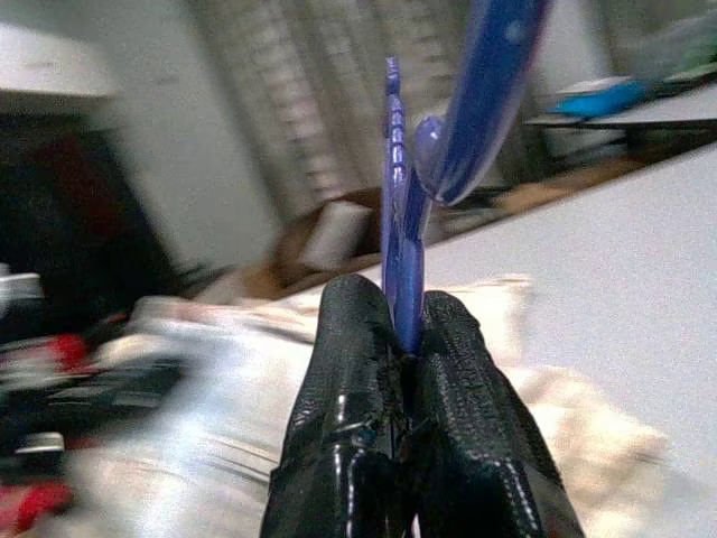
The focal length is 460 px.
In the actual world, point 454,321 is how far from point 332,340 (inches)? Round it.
Looks like 1 in.
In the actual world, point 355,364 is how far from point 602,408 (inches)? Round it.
Looks like 10 in.
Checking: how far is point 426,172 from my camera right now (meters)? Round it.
Roughly 0.06 m from the viewpoint.
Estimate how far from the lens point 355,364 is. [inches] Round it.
The camera is 3 in from point 355,364.
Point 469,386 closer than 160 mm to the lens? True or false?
true
